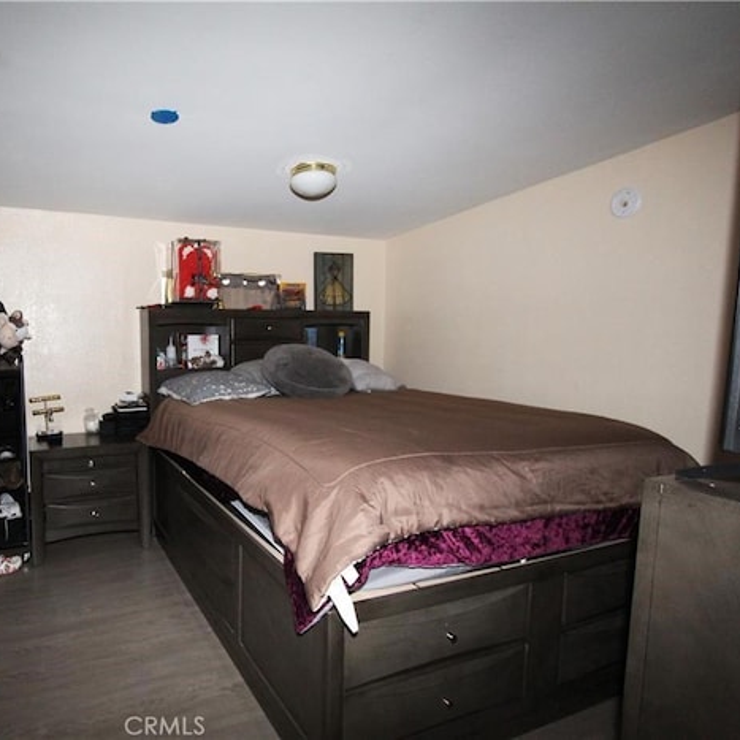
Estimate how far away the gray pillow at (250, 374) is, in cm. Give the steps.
Endpoints: (232, 367), (276, 392)
True size ≈ 31.8 cm
Apparent size = √((276 - 232)² + (392 - 367)²) = 51 px
Focal length ≈ 470 px
Depth = focal length · true size / apparent size = 470 · 31.8 / 51 = 293.1 cm
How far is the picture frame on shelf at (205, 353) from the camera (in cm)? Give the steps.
Endpoints: (184, 359), (224, 359)
True size ≈ 28.5 cm
Apparent size = 224 - 184 = 40 px
Depth = focal length · true size / apparent size = 470 · 28.5 / 40 = 334.9 cm
